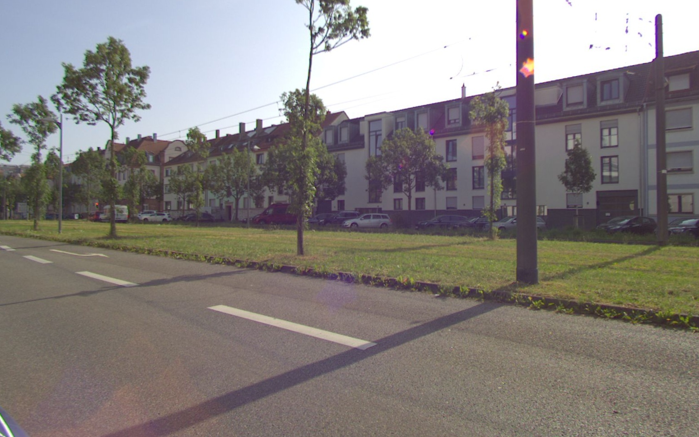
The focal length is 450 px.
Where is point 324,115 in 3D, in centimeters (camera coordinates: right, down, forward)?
(-158, -636, 2859)

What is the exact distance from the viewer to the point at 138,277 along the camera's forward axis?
10.2 metres

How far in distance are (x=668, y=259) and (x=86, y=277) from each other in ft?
49.1

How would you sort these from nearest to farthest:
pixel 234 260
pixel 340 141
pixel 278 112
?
pixel 234 260, pixel 278 112, pixel 340 141

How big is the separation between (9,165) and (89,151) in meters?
16.6

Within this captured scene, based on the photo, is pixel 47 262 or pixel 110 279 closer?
pixel 110 279

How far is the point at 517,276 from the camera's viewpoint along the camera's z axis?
8718 mm

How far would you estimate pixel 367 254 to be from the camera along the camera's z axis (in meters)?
13.5

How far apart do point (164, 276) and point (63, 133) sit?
1937 cm

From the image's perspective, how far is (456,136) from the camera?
145 feet

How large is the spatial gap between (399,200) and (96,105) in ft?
112

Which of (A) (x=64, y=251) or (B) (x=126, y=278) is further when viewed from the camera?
(A) (x=64, y=251)

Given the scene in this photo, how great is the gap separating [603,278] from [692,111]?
31.6 m

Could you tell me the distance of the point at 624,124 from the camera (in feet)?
112

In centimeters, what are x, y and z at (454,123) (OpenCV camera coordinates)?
(1067, -936, 4521)

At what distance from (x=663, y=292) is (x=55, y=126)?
27.9 metres

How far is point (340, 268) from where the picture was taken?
1006cm

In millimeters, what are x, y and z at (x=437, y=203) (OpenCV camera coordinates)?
(9026, -1503, 45809)

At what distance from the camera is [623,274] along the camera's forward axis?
8888 millimetres

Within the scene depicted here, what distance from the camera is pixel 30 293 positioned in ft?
27.6

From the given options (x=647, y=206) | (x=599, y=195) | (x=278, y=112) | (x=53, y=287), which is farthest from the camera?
(x=599, y=195)

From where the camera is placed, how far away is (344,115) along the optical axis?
62.7 metres

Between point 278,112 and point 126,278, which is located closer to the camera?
point 126,278
